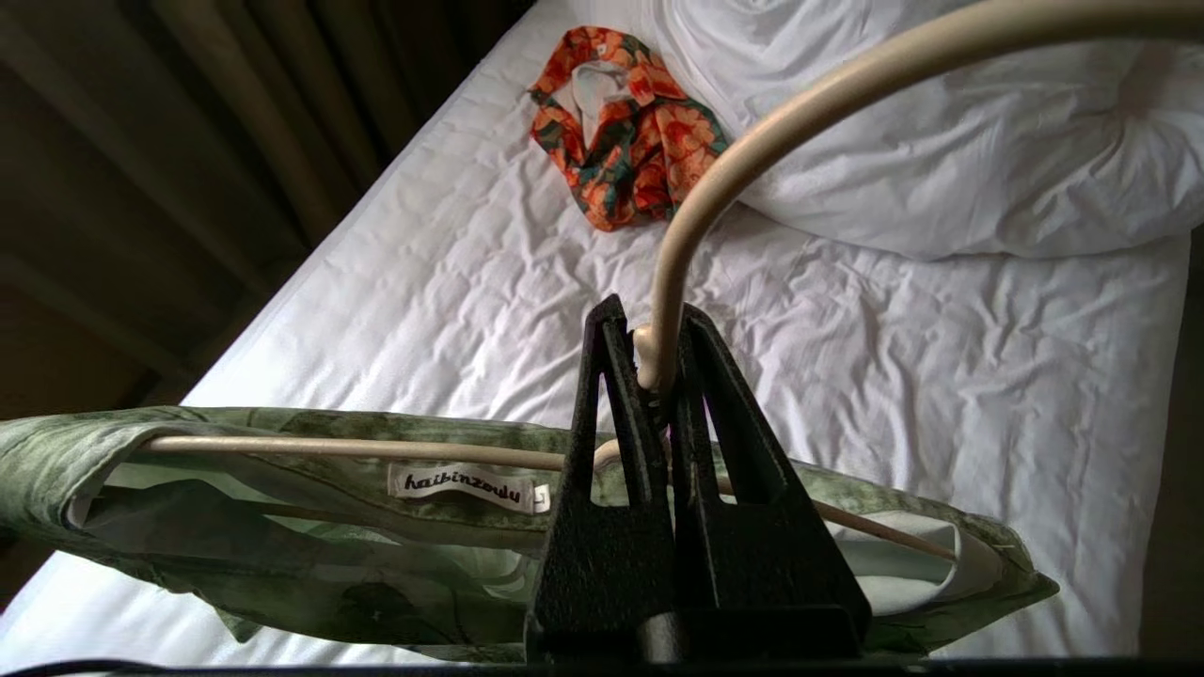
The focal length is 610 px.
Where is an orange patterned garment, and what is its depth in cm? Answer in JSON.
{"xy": [633, 167], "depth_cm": 87.1}
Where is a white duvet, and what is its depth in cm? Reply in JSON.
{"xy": [959, 377], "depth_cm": 76.7}
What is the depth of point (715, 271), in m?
0.886
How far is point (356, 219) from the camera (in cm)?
98.5
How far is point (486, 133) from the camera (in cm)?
104.4
